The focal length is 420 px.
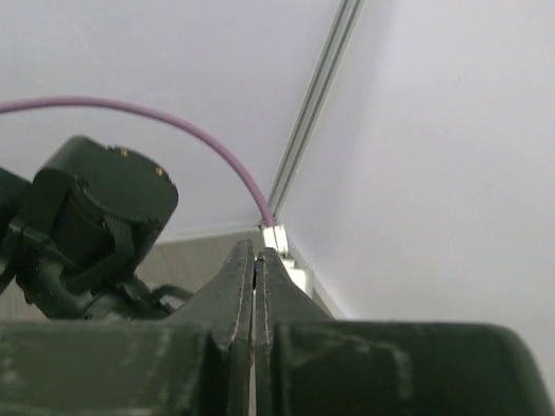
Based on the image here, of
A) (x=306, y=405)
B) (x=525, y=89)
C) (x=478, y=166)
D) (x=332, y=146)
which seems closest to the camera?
(x=306, y=405)

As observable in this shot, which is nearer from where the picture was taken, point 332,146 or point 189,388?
point 189,388

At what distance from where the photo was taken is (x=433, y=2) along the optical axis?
63.3cm

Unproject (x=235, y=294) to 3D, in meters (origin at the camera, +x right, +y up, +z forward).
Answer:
(-0.010, -0.020, 0.096)

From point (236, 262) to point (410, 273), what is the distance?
648 mm

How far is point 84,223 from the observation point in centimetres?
20.4

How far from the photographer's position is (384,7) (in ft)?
2.329

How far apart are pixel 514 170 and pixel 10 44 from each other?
2.325ft

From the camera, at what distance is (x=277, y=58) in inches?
30.36

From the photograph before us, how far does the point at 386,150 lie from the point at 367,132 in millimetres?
56

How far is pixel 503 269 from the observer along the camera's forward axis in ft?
1.915

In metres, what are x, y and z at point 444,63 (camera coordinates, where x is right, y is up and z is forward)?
(0.251, 0.218, 0.630)

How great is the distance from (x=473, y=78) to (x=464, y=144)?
9.5 centimetres

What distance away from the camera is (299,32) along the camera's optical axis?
0.757 metres

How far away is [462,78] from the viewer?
1.995ft

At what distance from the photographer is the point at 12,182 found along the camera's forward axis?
10.09 inches

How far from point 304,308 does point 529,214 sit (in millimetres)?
563

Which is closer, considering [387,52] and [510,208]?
[510,208]

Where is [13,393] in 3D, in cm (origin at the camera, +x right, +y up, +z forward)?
(-2.0, -1.4, 3.1)

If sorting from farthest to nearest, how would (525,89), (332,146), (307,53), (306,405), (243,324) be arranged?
1. (332,146)
2. (307,53)
3. (525,89)
4. (243,324)
5. (306,405)

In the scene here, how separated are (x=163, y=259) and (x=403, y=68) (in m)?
0.560

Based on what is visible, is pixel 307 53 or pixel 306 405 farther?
pixel 307 53

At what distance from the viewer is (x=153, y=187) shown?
224 millimetres
